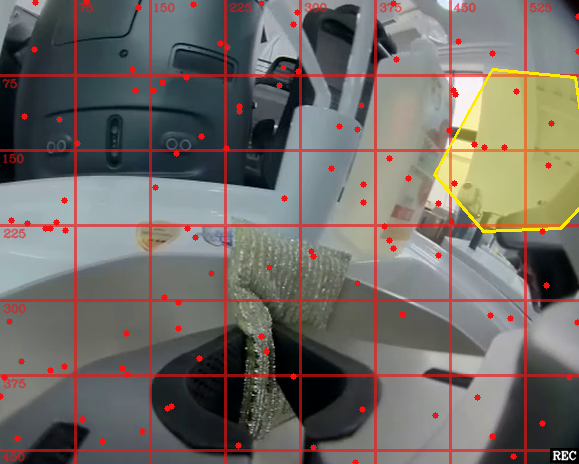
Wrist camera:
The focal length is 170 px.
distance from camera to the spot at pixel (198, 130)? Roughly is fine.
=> Roughly 269 mm.
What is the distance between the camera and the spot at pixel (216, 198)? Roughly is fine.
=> Roughly 173 mm.
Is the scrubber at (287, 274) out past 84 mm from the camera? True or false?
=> True.
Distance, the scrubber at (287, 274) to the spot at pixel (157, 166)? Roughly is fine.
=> Roughly 310 mm.
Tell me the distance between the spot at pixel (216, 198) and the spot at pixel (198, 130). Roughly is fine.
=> Roughly 202 mm.
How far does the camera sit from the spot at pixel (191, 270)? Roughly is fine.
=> Roughly 100 mm.
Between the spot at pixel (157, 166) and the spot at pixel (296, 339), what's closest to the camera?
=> The spot at pixel (296, 339).
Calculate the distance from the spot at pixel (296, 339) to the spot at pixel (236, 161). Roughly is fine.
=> Roughly 365 mm.
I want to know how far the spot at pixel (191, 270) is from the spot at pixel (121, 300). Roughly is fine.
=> Roughly 47 mm.
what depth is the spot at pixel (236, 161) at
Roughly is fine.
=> Roughly 353 mm.
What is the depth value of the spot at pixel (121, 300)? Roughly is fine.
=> Roughly 66 mm.
